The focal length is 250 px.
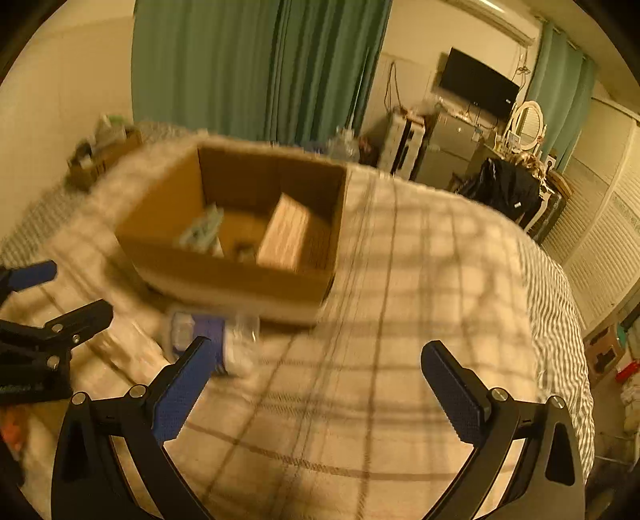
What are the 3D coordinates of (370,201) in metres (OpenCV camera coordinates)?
(0.084, -0.110, 0.392)

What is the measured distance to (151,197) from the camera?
0.733 ft

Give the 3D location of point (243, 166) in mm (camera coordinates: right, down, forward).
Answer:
(-106, -141, 310)

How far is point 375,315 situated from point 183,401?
221mm

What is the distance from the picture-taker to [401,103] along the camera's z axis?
5.660ft

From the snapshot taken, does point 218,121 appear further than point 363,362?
Yes

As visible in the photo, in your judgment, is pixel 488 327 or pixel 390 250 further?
pixel 390 250

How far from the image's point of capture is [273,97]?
1.863m

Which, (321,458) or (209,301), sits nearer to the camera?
(321,458)

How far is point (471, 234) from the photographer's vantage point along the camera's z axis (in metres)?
0.310

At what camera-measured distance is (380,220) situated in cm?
35.7

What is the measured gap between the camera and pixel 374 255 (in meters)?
0.322

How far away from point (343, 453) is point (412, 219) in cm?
31.5

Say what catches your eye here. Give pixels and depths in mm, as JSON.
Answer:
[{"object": "wall TV", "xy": [475, 86], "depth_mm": 1355}, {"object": "dark bag", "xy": [504, 187], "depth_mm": 992}]

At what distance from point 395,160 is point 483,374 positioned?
74.20 inches

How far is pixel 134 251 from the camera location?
0.606 feet

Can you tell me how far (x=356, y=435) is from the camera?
0.143 m

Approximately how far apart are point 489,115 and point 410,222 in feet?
7.343
